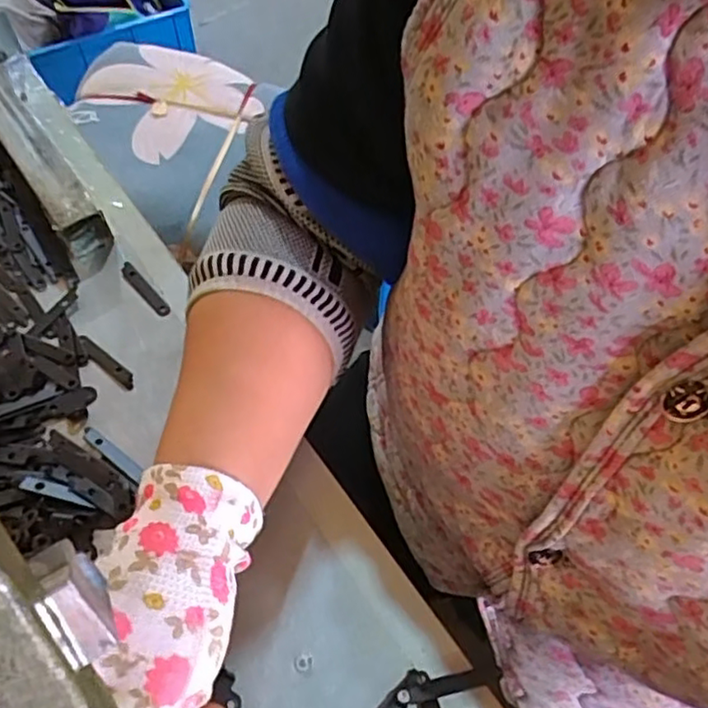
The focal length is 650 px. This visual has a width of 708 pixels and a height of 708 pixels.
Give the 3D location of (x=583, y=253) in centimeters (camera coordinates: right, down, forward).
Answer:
(7.9, -3.5, 22.4)

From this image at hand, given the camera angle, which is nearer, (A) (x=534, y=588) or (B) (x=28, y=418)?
(A) (x=534, y=588)

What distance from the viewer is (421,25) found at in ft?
0.735

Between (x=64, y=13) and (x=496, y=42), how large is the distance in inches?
68.03

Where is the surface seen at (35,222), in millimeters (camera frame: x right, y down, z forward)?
(-225, -93, 458)

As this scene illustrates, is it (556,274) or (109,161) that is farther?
(109,161)

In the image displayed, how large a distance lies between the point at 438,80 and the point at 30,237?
0.343m

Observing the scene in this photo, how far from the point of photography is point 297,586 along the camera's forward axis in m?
0.338

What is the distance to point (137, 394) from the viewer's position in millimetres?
397

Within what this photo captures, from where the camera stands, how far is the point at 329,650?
323 mm

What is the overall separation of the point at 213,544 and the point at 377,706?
5.09 inches

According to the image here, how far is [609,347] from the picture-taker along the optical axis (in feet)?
0.775

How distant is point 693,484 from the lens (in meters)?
0.229

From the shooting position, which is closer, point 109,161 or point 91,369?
point 91,369

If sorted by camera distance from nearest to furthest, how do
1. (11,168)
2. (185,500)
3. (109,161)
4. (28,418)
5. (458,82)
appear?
1. (458,82)
2. (185,500)
3. (28,418)
4. (11,168)
5. (109,161)

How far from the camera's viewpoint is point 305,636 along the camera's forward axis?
12.81 inches

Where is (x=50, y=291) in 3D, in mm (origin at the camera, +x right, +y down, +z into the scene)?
(-204, -42, 436)

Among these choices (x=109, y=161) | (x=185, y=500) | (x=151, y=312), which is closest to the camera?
(x=185, y=500)

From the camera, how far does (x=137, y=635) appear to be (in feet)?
0.729

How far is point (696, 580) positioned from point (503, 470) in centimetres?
8.6

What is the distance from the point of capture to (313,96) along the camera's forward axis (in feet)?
1.054

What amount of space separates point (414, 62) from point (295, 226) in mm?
130

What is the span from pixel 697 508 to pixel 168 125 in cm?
84.2
